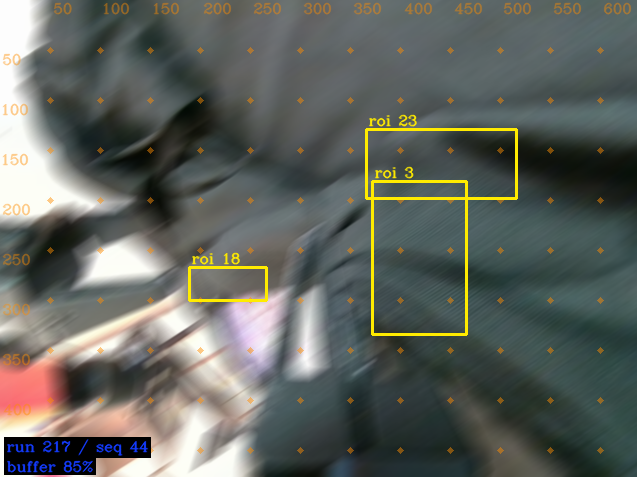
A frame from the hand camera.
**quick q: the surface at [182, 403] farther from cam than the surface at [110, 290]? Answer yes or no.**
yes

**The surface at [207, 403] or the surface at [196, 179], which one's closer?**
In the comparison between the surface at [196, 179] and the surface at [207, 403], the closer to the camera is the surface at [196, 179].

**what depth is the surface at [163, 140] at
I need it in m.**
The estimated depth of the surface at [163, 140] from the camera is 0.242 metres.

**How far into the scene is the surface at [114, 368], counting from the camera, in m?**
Measured from the camera, the surface at [114, 368] is 0.616 metres away.

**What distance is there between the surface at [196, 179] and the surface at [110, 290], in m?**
Going straight from the surface at [196, 179] to the surface at [110, 290] covers 0.083 metres.

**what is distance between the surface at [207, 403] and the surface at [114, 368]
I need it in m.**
The segment joining the surface at [207, 403] and the surface at [114, 368] has a length of 0.159 metres.

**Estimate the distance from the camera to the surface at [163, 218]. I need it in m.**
In camera coordinates, the surface at [163, 218] has a depth of 0.261 metres.

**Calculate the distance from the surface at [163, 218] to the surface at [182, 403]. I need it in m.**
The distance separating the surface at [163, 218] and the surface at [182, 403] is roughly 0.429 metres.

